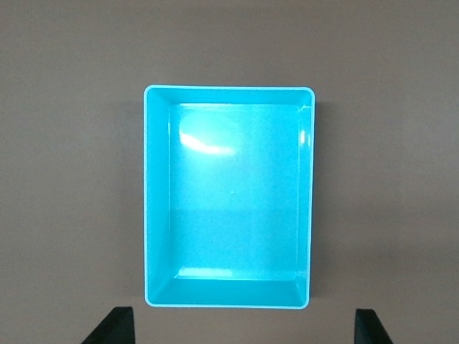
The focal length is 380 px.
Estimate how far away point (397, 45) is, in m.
0.621
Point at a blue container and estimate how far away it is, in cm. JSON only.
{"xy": [229, 151], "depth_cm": 63.2}
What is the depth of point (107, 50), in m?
0.618
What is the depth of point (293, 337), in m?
0.655
